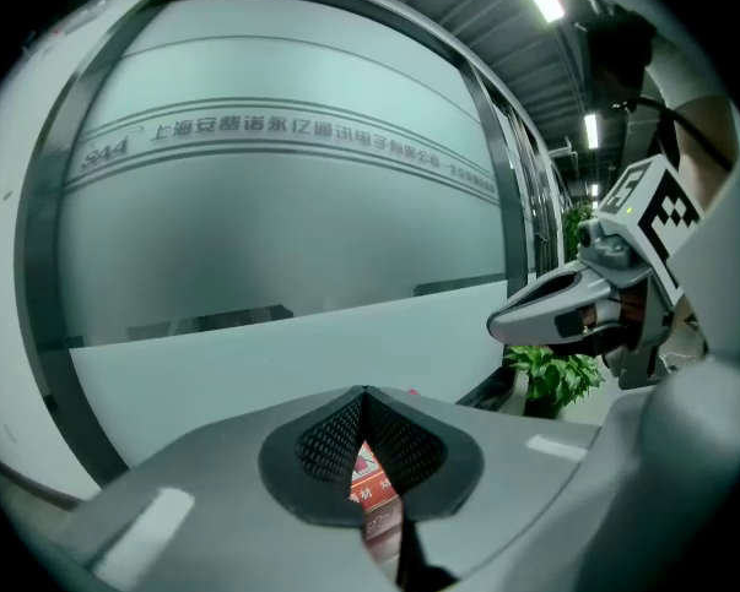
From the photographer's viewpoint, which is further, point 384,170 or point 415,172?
point 415,172

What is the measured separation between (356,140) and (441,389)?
3.461ft

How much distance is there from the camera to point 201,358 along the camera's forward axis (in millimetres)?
343

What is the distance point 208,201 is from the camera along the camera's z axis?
0.322 meters

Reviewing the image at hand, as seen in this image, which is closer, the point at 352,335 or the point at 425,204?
the point at 352,335

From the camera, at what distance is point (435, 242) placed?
0.683 m

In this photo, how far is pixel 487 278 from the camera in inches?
35.89

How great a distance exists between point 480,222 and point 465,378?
2.704 feet

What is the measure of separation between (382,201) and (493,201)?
842 millimetres

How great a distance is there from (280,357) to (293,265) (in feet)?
0.800

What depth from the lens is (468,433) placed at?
50 millimetres

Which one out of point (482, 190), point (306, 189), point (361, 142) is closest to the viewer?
point (306, 189)

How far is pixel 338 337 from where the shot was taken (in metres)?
0.518

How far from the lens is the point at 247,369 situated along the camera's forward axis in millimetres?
401

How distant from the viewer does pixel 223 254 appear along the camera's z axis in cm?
35.8

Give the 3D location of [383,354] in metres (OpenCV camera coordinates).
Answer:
(0.046, 0.197, 0.602)

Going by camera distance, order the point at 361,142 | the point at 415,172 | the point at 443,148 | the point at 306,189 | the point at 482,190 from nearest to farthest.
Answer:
the point at 306,189 → the point at 361,142 → the point at 415,172 → the point at 443,148 → the point at 482,190

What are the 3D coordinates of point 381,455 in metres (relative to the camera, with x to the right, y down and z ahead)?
(0.007, 0.086, 0.082)

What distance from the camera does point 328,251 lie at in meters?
0.484

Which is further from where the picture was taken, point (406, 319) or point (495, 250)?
point (495, 250)

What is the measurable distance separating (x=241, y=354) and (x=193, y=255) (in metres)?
0.268

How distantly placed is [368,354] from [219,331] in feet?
1.402

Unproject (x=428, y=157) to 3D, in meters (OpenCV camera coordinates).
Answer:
(0.248, -0.573, 0.645)
